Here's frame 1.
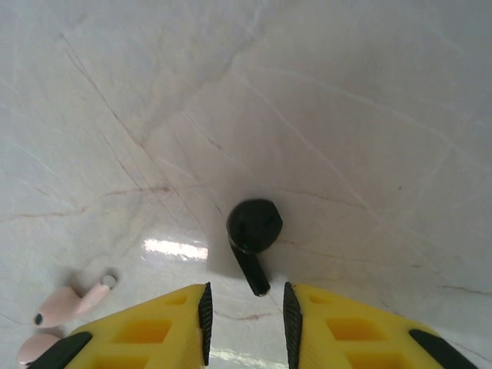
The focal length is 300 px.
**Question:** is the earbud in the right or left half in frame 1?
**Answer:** Left

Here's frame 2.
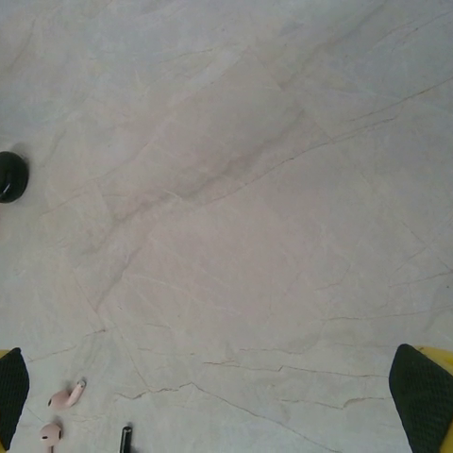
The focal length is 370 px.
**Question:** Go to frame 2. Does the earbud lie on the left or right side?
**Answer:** Left

